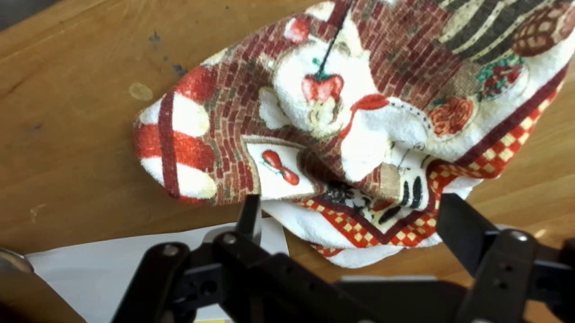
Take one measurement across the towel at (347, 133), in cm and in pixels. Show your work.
Actual size ≈ 25.4 cm
Endpoints: (135, 133), (529, 133)
Apparent size = 529 − 135 = 394 px
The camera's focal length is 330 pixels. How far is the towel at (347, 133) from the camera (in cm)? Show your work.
Depth = focal length × actual size / apparent size = 330 × 25.4 / 394 = 21.3 cm
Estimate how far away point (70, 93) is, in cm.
24.9
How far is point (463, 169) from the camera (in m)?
0.239
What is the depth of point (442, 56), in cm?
21.2
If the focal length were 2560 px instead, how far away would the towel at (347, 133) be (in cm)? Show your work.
Depth = focal length × actual size / apparent size = 2560 × 25.4 / 394 = 165.0 cm
